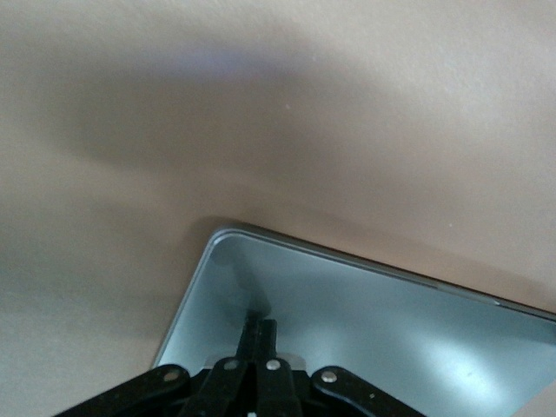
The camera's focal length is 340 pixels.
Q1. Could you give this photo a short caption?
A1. A black gripper reaches over a shiny, smooth panel with rounded corners on a pale surface.

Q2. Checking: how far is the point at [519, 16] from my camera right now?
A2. 125 millimetres

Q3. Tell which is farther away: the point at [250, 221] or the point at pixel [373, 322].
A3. The point at pixel [373, 322]

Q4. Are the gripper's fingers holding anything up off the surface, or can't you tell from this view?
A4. Can't tell from this view

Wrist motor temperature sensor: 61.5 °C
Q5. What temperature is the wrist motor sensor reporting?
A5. The wrist motor sensor reports 61.5 °C.

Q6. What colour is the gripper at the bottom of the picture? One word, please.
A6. Black

